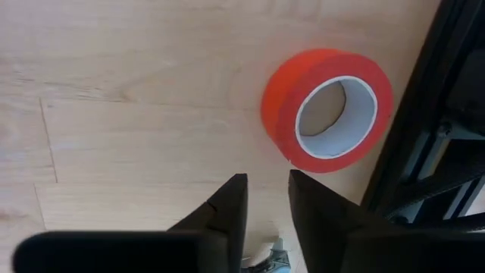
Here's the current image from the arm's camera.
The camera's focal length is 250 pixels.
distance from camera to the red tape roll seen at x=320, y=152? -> 13.9 cm
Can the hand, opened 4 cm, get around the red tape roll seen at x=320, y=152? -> no
